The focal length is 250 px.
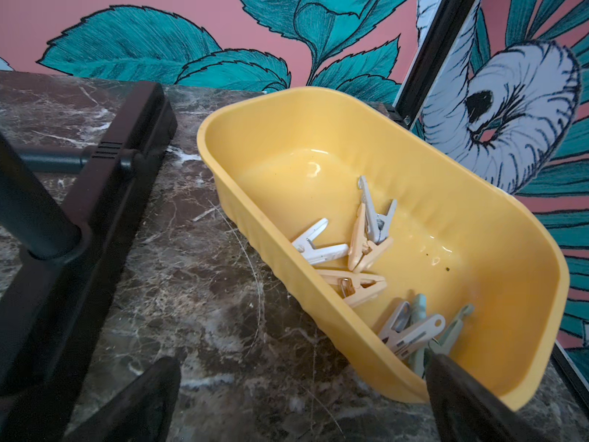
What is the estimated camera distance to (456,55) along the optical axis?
36.8cm

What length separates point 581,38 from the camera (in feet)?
0.753

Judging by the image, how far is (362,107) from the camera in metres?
0.238

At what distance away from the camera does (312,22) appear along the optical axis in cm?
35.5

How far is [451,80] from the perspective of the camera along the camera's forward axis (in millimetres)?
374

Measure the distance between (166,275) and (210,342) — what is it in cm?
5.7

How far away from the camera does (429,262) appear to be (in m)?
0.214

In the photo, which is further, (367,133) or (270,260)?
(367,133)

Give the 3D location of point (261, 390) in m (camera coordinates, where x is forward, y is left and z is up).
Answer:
(0.146, 0.019, -0.094)

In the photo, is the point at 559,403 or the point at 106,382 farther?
the point at 559,403

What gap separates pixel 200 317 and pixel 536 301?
20.9cm

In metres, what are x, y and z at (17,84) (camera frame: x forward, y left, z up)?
(0.288, 0.312, 0.143)

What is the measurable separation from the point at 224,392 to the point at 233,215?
110 millimetres

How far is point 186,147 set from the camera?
26.5cm

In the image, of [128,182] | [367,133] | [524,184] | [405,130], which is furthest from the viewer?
[524,184]

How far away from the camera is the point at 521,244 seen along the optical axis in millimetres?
174

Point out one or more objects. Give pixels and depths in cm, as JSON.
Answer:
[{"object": "yellow tub", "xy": [293, 115], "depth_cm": 24.8}]

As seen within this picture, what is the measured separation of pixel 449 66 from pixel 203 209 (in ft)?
1.355
